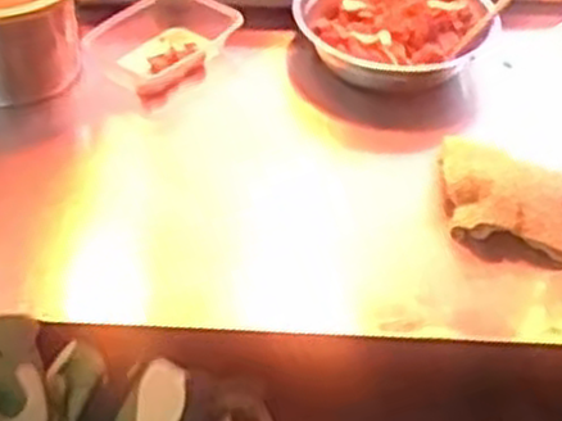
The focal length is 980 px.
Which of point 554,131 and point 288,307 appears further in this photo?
point 554,131

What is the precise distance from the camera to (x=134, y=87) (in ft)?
3.617

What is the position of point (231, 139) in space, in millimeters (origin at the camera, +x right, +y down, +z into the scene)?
(-55, -79, 1101)

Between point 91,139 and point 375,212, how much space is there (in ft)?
1.041

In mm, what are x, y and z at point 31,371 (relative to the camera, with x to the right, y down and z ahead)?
(-79, 51, 305)

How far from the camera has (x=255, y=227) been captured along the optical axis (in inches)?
42.50

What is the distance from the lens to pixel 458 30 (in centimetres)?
118.4

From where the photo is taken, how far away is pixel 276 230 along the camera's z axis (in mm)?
1083

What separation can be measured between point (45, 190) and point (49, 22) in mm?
214

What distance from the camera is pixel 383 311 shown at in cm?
89.6

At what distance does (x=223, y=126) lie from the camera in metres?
1.108

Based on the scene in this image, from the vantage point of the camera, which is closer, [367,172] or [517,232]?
[517,232]

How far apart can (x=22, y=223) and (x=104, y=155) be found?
137 mm

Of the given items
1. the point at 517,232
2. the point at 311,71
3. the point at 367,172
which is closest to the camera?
the point at 517,232

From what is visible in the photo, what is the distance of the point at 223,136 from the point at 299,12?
0.180m

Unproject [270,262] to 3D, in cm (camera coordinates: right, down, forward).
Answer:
(-1.2, 5.8, 109.0)

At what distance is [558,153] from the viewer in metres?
1.257

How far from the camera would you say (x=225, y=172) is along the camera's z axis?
108.8 cm

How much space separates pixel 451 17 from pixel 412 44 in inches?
2.48

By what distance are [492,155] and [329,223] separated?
190 millimetres

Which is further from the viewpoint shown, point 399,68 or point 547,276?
point 399,68

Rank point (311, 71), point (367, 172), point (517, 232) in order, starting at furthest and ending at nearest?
1. point (311, 71)
2. point (367, 172)
3. point (517, 232)

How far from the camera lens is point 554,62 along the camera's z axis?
4.065 ft
